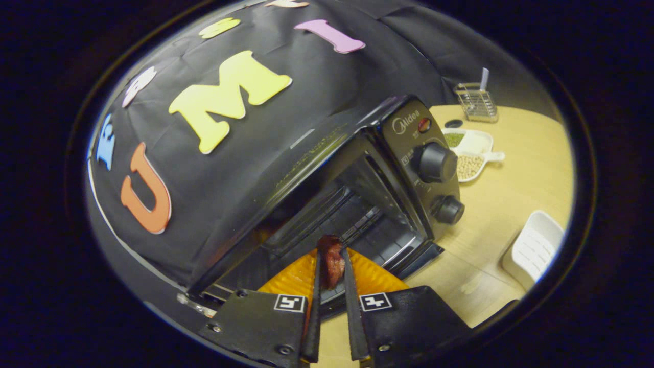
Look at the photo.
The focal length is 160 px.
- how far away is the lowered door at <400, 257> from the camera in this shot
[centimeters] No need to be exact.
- 17 centimeters.
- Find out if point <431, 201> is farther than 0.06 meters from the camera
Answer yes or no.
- Yes.
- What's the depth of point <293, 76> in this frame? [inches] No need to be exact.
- 16 inches.
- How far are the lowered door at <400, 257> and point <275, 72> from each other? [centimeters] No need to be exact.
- 64 centimeters.
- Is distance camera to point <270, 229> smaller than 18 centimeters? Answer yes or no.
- Yes.
